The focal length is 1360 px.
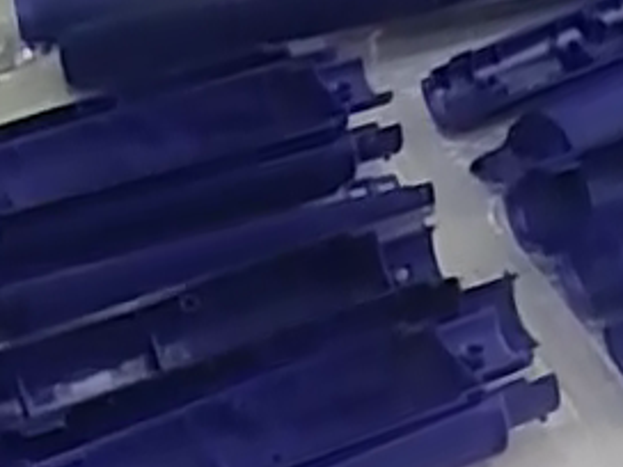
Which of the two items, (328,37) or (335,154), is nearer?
(335,154)

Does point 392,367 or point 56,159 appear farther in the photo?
point 56,159

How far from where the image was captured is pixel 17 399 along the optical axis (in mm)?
421

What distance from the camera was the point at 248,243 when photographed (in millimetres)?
447

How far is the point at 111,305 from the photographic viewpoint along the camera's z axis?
429mm

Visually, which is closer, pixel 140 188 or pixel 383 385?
pixel 383 385

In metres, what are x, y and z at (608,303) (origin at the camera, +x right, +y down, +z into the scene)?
(0.098, 0.023, 0.446)

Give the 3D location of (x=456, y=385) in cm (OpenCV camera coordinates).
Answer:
(4.3, 4.5, 40.2)

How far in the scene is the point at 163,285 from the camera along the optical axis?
17.14 inches

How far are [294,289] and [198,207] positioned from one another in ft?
0.153

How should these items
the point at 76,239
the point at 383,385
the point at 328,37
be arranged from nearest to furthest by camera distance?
the point at 383,385 < the point at 76,239 < the point at 328,37

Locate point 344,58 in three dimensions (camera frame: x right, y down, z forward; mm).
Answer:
(13, -67, 521)

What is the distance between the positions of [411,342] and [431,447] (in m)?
0.046

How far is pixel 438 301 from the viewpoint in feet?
1.404

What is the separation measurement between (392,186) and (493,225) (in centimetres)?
4.0

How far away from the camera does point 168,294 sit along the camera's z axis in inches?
17.02

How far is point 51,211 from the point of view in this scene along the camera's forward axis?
462 mm

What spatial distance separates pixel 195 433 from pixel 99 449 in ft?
0.090

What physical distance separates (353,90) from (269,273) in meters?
0.097

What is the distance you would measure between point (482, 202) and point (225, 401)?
0.143 meters

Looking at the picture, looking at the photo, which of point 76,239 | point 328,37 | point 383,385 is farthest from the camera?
point 328,37

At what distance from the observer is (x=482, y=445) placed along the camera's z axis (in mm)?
391

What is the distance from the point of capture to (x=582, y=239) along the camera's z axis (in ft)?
1.514
